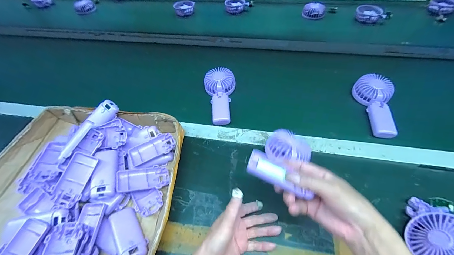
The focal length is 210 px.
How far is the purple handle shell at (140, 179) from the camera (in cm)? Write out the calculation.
Edge pixels: (116, 182), (170, 176)
True size ≈ 10.5 cm
Size in pixels = √((170 − 116)² + (182 − 176)²) = 54 px
Depth = focal length × true size ÷ size in pixels = 210 × 10.5 ÷ 54 = 40.8 cm
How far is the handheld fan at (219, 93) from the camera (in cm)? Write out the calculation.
Edge pixels: (219, 67), (219, 125)
True size ≈ 15.5 cm
Size in pixels = 125 − 67 = 58 px
Depth = focal length × true size ÷ size in pixels = 210 × 15.5 ÷ 58 = 56.1 cm
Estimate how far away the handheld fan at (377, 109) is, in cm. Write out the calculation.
Edge pixels: (372, 73), (376, 137)
True size ≈ 15.6 cm
Size in pixels = √((376 − 372)² + (137 − 73)²) = 64 px
Depth = focal length × true size ÷ size in pixels = 210 × 15.6 ÷ 64 = 51.2 cm
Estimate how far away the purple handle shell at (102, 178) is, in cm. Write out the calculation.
Edge pixels: (106, 150), (101, 198)
True size ≈ 9.1 cm
Size in pixels = √((106 − 101)² + (198 − 150)²) = 48 px
Depth = focal length × true size ÷ size in pixels = 210 × 9.1 ÷ 48 = 39.8 cm
